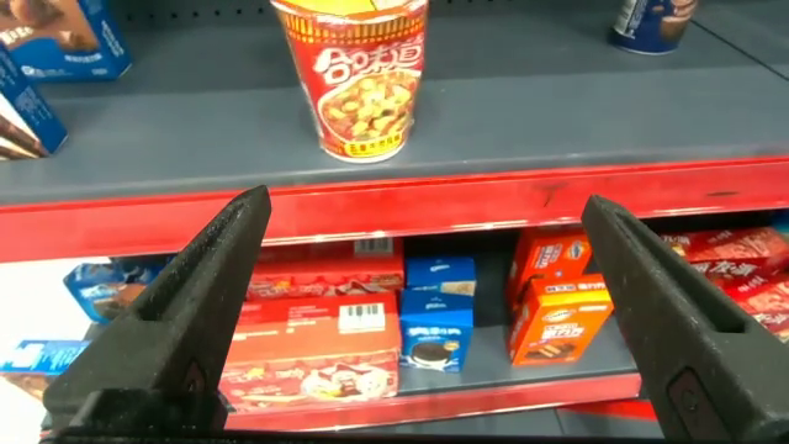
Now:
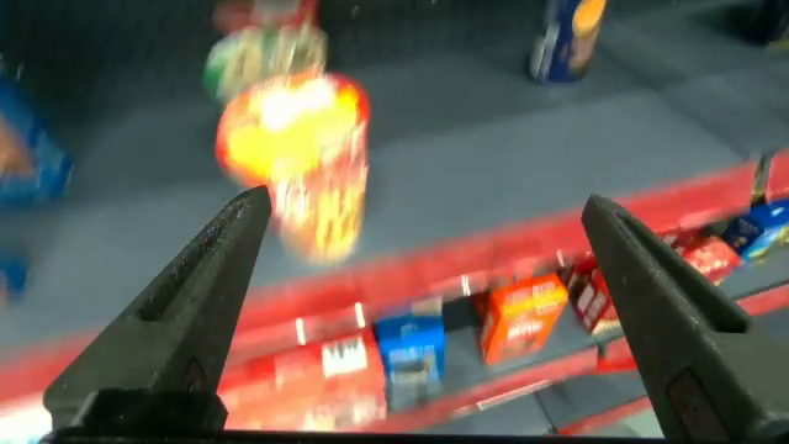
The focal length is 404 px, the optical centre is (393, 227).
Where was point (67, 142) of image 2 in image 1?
[129, 43]
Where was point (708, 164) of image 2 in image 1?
out of view
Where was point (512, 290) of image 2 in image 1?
[553, 283]
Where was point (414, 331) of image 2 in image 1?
[441, 309]
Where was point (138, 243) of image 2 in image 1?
[175, 127]
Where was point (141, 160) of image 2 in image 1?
[196, 64]
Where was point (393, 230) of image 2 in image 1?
[439, 150]
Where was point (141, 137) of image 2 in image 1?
[201, 46]
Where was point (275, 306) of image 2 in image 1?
[297, 202]
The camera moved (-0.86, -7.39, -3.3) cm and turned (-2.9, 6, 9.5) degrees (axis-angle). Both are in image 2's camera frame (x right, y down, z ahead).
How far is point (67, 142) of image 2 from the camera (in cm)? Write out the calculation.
Match in image 1: (129, 43)
Lens distortion: small
Corrected for the turn = (129, 43) rotated by (2.9, -6, -9.5) degrees = (24, 56)
Parallax in y = 56 - 142 = -86 px
Pixels from centre = 56 - 227 = -171 px
Depth = (focal length * move down - pixels from centre * move ahead) / parallax = (404 * (-7.39) - (-171) * (-3.3)) / (-86) = (-2985.56 - 564.3) / (-86) = -3549.86 / (-86) = 41.3 cm
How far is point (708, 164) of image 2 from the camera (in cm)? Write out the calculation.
Match in image 1: out of view, so can't triangulate
Estimated depth: about 36.4 cm
